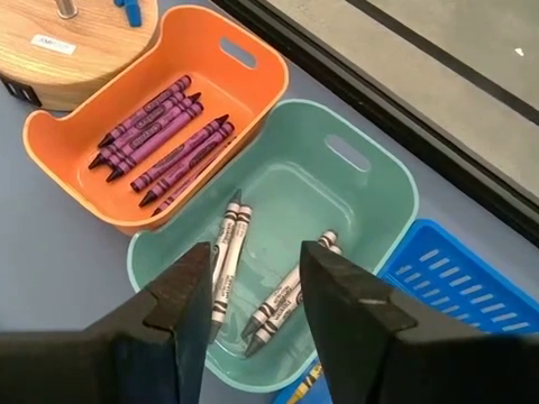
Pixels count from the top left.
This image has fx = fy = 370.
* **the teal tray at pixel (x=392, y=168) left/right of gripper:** right
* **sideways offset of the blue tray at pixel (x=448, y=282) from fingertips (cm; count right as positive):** +12
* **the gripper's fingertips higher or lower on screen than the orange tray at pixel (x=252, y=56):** lower
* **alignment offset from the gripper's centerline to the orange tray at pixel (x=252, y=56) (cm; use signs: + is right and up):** [+1, +6]
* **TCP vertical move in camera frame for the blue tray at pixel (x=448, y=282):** down
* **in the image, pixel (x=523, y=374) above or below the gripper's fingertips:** below
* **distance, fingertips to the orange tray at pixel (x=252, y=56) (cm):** 19
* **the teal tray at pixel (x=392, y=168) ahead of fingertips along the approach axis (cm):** 11
